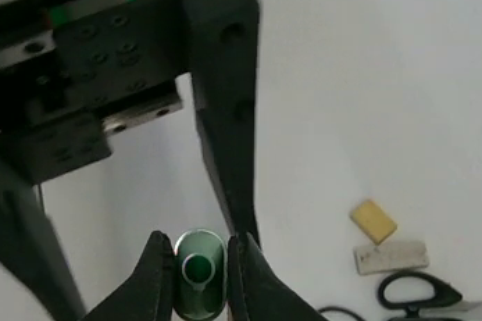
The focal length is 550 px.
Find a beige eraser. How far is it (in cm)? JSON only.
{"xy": [367, 216], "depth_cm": 44.3}
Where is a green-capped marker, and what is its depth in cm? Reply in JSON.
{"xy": [200, 253], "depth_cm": 13.2}
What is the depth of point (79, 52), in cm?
16.4
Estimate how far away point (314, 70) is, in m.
0.527
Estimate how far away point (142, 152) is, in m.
0.521
